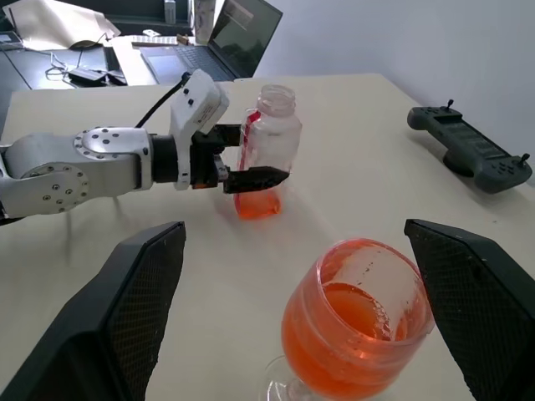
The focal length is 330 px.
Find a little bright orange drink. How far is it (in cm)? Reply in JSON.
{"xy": [255, 204], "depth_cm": 39.7}
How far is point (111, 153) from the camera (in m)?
0.302
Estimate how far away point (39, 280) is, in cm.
30.9
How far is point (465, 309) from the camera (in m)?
0.074
